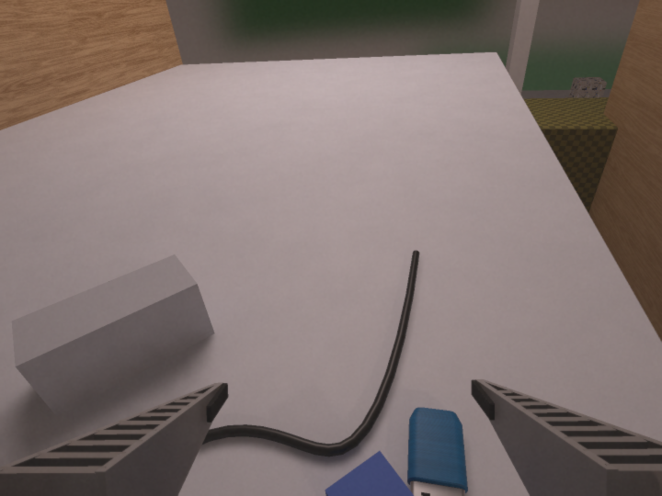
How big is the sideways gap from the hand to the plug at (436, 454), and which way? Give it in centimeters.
Probably 4.6 centimetres right.
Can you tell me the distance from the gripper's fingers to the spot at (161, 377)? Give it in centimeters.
I estimate 18.5 centimetres.
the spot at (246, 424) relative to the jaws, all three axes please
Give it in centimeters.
Should be 5.8 centimetres left, 6.2 centimetres down and 8.6 centimetres forward.
